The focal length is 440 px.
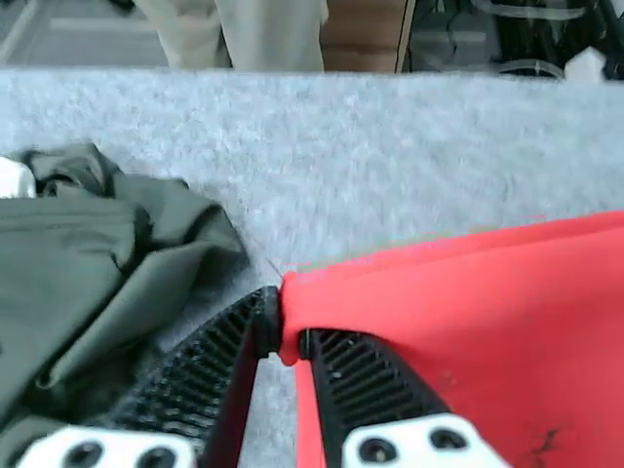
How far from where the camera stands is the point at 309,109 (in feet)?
0.931

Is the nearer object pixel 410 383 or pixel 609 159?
pixel 410 383

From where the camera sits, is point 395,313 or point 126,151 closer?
point 395,313

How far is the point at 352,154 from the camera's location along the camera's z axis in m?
0.269

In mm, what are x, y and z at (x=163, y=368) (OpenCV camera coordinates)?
(-30, 30, 96)

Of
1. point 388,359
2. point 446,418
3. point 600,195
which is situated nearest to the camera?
point 446,418

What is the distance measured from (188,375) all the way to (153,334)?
0.493 feet

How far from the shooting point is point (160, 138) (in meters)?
0.282

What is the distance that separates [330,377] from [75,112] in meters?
0.276

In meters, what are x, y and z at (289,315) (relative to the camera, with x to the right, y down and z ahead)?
(-0.003, 0.024, 0.124)

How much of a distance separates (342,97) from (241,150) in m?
0.074

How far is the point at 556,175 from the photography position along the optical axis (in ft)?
0.825

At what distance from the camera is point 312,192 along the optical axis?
26.0 cm

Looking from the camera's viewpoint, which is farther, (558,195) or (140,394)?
(558,195)

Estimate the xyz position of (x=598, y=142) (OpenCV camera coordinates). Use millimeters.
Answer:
(173, -50, 258)

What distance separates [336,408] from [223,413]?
0.022 meters

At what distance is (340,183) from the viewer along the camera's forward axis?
26.1cm

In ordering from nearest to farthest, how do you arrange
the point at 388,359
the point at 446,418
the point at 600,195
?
the point at 446,418 < the point at 388,359 < the point at 600,195

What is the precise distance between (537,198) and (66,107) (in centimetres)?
30.0

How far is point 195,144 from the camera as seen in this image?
279mm

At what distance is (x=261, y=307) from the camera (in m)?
0.122

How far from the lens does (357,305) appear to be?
0.119 meters
